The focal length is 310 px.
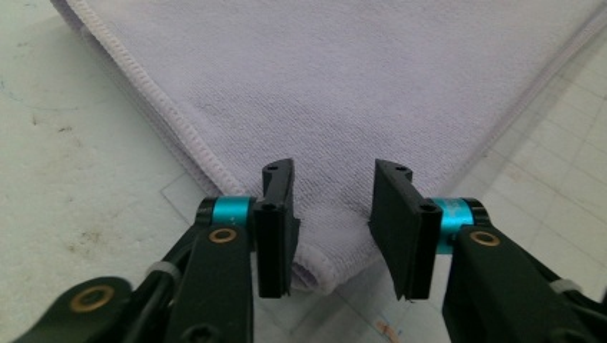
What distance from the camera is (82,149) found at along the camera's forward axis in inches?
5.04

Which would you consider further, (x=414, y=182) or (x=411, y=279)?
(x=414, y=182)

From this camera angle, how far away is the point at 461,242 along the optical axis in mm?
69

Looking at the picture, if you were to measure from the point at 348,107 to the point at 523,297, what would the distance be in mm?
98

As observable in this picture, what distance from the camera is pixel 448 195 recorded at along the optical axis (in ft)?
0.38

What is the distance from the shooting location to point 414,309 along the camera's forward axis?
0.346 feet

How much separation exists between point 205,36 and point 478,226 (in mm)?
147

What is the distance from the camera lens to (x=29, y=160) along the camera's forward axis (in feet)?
0.41

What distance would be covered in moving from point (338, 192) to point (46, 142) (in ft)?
0.40

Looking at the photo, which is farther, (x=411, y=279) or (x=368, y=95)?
(x=368, y=95)

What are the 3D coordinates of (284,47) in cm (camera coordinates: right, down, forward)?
(-1.0, -6.4, 16.0)

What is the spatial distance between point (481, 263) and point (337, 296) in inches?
2.14

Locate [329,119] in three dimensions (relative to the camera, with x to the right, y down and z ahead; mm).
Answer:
(11, -22, 129)

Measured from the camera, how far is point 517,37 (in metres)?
0.18

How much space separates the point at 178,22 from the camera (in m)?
0.16

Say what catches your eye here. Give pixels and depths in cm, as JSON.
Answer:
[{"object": "towel", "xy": [322, 113], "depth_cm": 13.1}]

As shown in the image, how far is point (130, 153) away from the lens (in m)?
0.13

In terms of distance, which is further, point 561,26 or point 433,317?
point 561,26
